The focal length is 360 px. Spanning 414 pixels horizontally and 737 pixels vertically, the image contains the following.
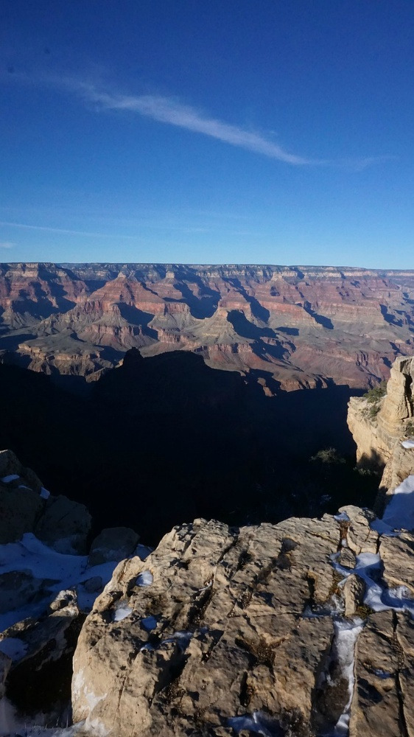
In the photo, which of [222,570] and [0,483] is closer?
[222,570]

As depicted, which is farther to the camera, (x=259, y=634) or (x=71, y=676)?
(x=71, y=676)

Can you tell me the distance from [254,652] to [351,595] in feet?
10.4

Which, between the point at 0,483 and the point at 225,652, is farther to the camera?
the point at 0,483

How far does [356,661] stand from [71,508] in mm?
23500

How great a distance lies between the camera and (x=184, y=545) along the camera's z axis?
44.9ft

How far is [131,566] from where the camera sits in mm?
14000

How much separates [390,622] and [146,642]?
6.46 meters

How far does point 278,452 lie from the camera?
66.7 metres

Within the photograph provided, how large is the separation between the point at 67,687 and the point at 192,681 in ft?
17.9

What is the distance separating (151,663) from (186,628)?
1.36 metres

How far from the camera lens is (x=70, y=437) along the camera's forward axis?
5278 cm

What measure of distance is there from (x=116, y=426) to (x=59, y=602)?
4745cm

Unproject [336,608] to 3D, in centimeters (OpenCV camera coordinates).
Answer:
(359, 666, 1012)

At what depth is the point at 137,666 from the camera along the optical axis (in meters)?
9.13

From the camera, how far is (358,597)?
10203 mm

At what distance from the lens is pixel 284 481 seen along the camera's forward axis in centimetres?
5059

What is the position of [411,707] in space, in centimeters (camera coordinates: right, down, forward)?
(401, 664, 715)

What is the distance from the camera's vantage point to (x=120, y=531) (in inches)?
1041

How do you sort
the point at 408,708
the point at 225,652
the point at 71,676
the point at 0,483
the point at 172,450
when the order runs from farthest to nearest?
the point at 172,450
the point at 0,483
the point at 71,676
the point at 225,652
the point at 408,708

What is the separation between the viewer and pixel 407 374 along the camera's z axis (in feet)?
84.7

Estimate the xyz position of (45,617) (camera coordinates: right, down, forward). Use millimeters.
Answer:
(-6706, 10311, 15109)

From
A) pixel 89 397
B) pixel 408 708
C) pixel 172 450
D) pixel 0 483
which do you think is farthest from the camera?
pixel 89 397
